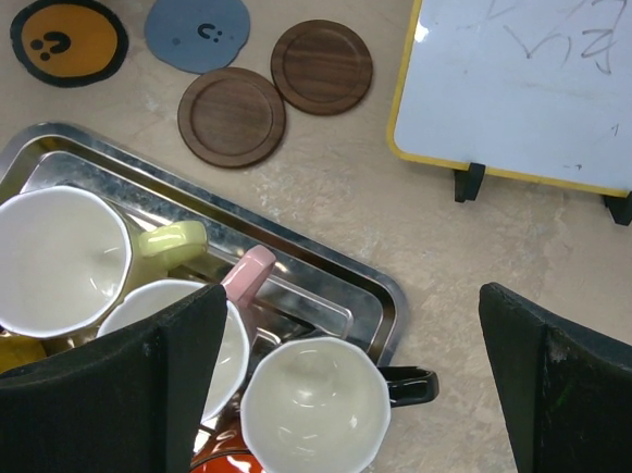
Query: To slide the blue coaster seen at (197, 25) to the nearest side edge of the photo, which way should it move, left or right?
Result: left
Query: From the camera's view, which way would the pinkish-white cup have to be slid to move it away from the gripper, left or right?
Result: left
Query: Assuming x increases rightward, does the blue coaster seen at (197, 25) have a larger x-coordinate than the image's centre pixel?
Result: no
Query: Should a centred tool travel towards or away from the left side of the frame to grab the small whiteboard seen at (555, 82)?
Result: away from
